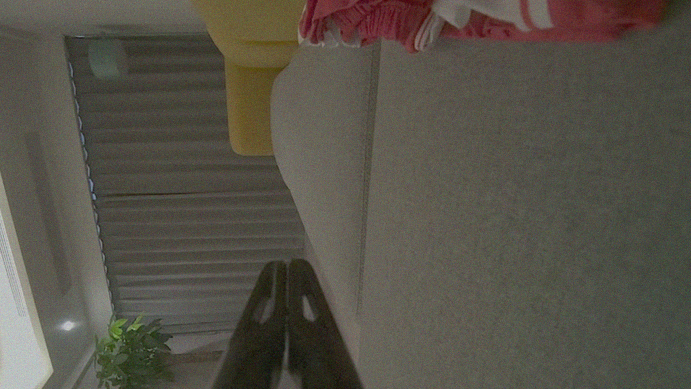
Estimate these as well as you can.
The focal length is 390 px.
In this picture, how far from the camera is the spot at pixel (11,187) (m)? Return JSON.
{"answer_m": 2.68}
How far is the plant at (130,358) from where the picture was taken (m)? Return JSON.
{"answer_m": 2.97}
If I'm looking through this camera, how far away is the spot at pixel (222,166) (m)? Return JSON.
{"answer_m": 3.66}
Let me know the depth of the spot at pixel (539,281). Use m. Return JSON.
{"answer_m": 0.16}
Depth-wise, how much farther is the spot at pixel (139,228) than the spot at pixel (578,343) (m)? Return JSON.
{"answer_m": 3.47}
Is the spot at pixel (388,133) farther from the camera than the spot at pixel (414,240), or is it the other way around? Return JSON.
{"answer": "spot at pixel (388,133)"}
